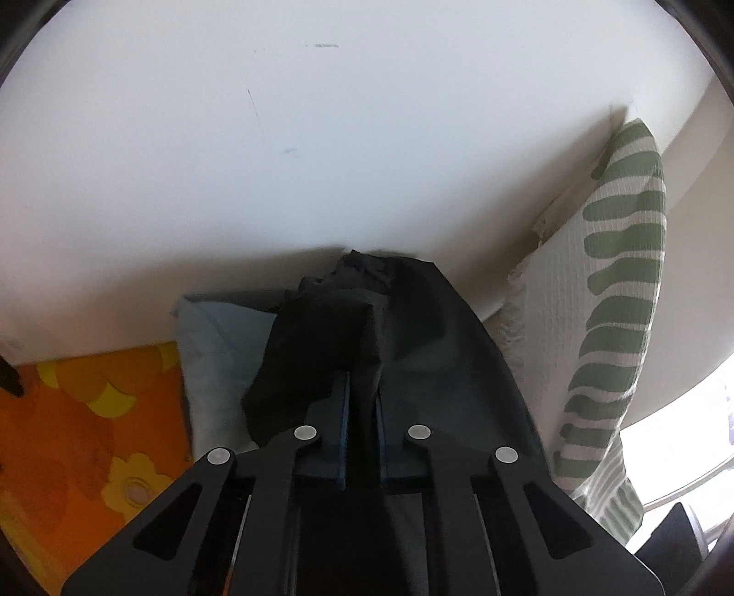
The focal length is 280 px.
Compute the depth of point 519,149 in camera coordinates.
0.183 metres
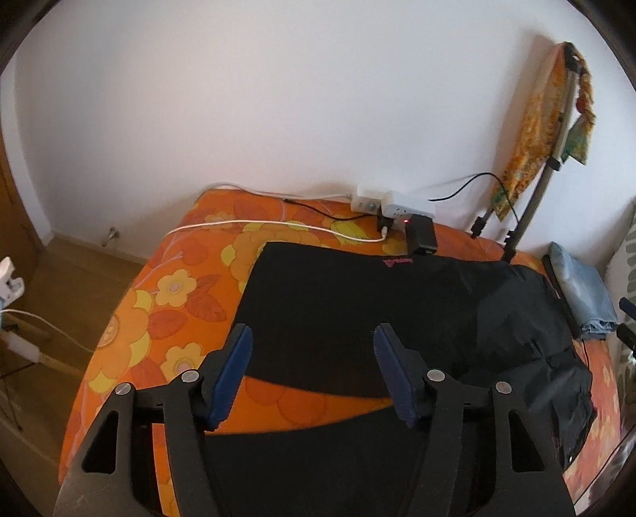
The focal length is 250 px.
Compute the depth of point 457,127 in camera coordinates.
0.321 metres
